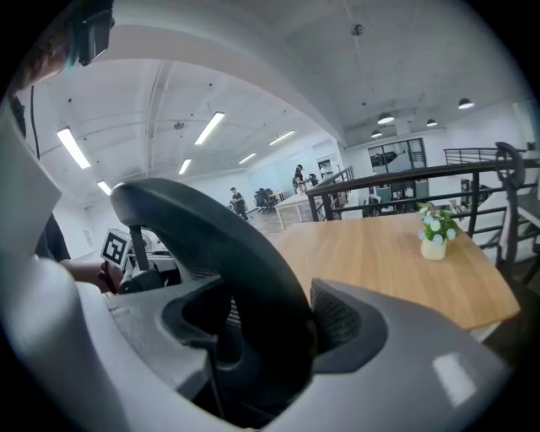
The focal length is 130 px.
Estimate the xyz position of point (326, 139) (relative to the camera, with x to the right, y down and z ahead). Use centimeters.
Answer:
(245.7, -330.5, 482.9)

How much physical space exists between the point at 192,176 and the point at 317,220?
607.5 cm

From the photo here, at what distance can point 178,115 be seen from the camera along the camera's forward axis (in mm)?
2352

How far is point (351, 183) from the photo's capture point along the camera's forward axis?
3.249 ft

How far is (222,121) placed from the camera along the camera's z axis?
348.8 cm

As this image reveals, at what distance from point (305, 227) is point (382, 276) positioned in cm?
73.1

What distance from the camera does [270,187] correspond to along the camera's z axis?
6211 millimetres

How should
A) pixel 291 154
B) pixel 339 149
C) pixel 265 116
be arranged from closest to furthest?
pixel 265 116
pixel 339 149
pixel 291 154

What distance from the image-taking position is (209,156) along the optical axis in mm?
5546

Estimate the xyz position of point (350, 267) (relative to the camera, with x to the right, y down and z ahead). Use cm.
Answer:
(34.8, 22.6, 48.0)

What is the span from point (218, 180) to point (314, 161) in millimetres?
4622

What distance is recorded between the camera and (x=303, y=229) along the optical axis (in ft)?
3.438

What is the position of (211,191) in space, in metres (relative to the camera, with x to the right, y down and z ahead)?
(-2.859, -1.165, 5.770)

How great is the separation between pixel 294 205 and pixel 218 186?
4816 millimetres

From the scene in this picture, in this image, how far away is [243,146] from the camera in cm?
589.3

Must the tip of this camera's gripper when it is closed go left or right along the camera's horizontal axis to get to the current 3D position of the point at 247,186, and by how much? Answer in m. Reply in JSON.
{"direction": "left", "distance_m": 1.161}

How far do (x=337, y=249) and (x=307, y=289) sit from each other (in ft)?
0.981

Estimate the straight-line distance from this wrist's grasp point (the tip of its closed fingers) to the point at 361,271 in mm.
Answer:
532

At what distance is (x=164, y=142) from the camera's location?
3.054 metres

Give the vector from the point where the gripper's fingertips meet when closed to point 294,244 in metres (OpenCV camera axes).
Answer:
(0.174, 0.148, 0.752)

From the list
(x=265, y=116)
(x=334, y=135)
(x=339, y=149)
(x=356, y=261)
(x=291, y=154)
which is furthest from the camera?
(x=291, y=154)

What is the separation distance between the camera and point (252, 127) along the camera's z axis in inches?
178.33

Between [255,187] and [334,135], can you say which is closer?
[334,135]

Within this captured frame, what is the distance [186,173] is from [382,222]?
6.734 meters

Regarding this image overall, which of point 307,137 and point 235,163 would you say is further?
point 235,163

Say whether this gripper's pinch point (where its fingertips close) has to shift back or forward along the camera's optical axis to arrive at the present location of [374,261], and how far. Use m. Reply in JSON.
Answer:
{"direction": "forward", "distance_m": 0.342}
